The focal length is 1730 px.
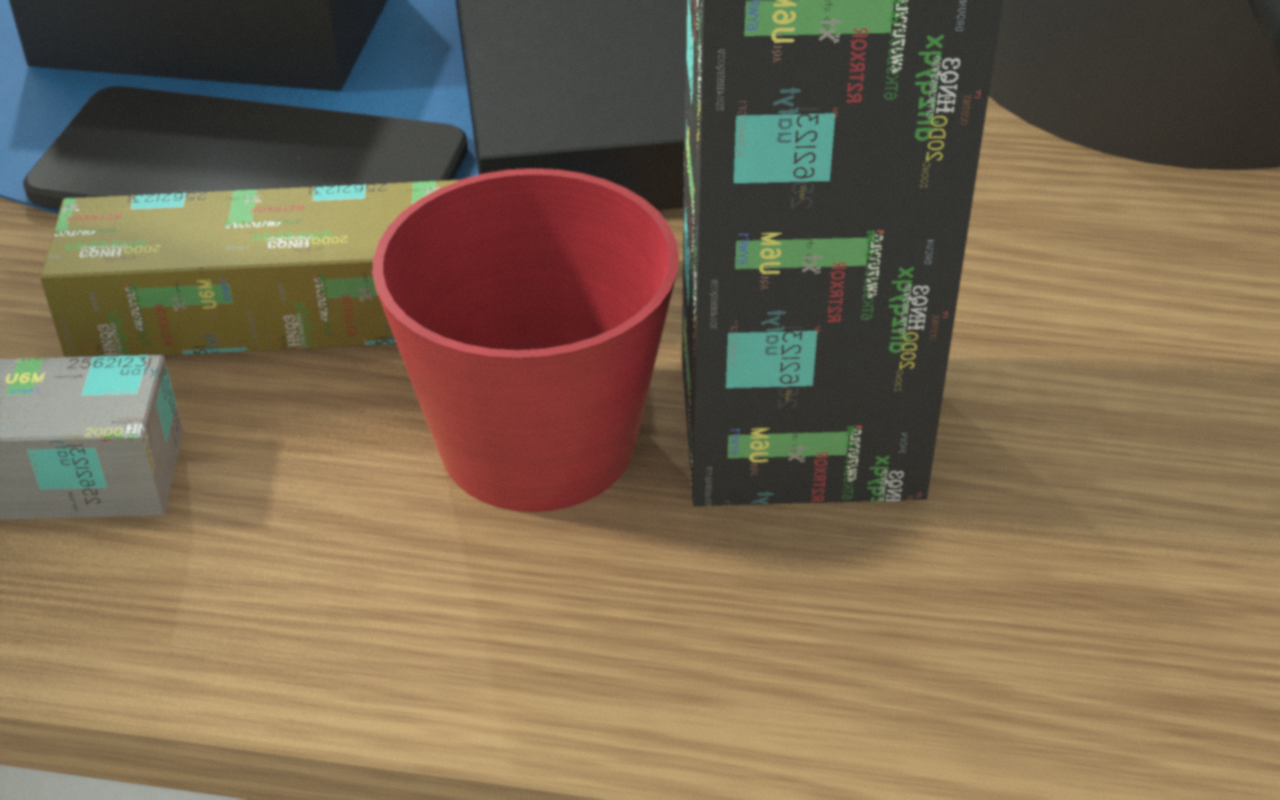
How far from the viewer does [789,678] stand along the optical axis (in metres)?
0.493

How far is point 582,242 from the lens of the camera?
1.817ft

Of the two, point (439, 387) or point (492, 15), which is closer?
point (439, 387)

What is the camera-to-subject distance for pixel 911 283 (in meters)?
0.484

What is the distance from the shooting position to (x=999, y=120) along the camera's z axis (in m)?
0.703

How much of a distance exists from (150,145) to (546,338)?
0.672 feet

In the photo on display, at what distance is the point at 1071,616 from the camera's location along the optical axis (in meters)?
0.509

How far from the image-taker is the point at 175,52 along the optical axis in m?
0.717

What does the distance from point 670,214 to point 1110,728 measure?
0.268m

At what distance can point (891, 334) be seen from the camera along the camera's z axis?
19.55 inches

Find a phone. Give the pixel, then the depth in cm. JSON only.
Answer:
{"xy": [232, 148], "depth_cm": 67.4}

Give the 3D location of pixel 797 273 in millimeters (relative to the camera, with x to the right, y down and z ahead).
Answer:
(44, -35, 480)

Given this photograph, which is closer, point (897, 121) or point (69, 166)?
point (897, 121)

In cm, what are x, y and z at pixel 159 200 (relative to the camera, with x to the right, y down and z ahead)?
(-16.7, -6.9, 59.9)

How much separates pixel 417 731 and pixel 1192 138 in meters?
0.385

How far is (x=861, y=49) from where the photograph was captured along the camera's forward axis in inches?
17.03

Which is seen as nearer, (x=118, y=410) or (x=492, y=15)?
(x=118, y=410)

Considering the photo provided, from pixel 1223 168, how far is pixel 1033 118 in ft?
0.250
